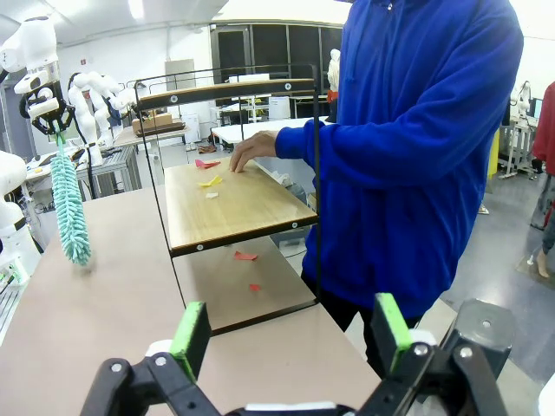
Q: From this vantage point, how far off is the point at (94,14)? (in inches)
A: The point at (94,14) sits about 138.4 inches away.
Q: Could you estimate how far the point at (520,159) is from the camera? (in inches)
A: Estimated at 135.6 inches.
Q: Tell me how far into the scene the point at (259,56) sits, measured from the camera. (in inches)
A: It's 243.5 inches away.
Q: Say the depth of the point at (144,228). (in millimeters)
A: It's about 788 millimeters away.
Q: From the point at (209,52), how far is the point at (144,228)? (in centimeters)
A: Somewhere around 614.3 centimeters.
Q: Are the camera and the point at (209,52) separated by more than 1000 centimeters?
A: No.
